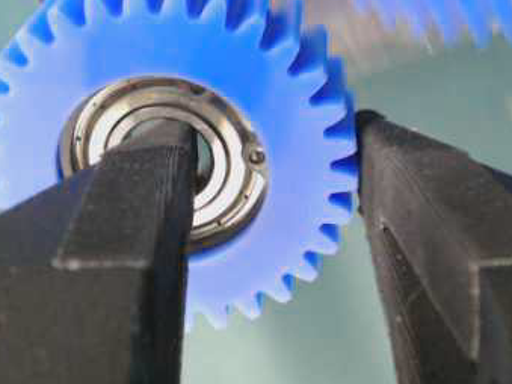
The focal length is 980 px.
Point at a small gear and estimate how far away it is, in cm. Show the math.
Position in the image: (124, 50)
Endpoints: (20, 30), (346, 221)
Apparent size = √((346 - 20)² + (221 - 30)²) = 378 px
Actual size ≈ 6.2 cm
Distance from the camera = focal length · actual size / apparent size = 980 · 6.2 / 378 = 16.1 cm
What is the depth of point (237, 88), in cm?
15.9
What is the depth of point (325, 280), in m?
0.293
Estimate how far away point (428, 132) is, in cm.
27.4
